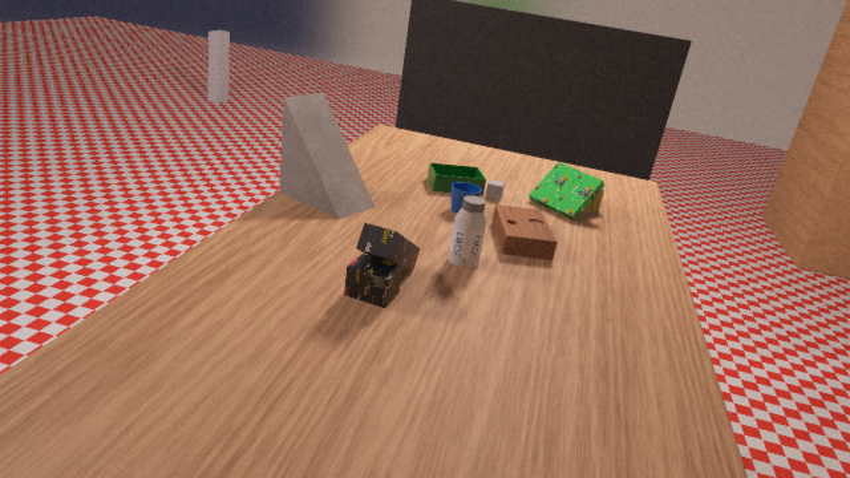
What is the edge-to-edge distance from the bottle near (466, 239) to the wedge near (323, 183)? roughly 18cm
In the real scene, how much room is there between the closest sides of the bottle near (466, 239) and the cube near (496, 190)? roughly 25cm
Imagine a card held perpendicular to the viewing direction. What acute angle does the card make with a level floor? roughly 66°
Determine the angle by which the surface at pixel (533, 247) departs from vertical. roughly 0°
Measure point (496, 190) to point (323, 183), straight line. roughly 33cm
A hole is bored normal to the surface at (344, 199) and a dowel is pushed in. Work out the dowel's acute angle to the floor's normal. roughly 50°
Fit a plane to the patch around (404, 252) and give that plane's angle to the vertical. roughly 0°
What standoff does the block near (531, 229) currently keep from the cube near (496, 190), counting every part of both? roughly 10cm
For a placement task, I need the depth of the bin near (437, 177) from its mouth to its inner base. roughly 3cm
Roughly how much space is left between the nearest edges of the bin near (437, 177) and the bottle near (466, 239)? roughly 25cm
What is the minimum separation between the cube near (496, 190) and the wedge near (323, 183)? roughly 22cm
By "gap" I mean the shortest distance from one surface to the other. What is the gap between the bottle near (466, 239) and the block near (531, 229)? roughly 5cm
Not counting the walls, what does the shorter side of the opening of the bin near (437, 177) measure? roughly 6cm
